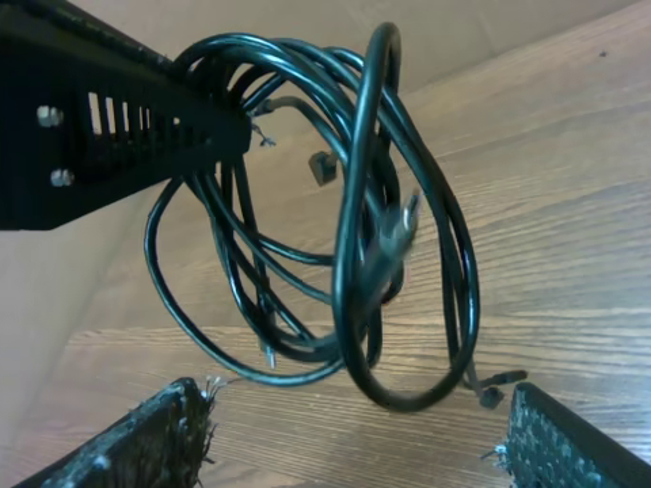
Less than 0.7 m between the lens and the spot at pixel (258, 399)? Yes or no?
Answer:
Yes
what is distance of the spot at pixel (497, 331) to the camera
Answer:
It's 37.6 cm away.
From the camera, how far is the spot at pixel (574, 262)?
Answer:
36.3 cm, roughly.
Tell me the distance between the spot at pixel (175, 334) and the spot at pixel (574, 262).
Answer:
57.3 cm
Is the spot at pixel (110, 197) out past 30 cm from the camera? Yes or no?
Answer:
No
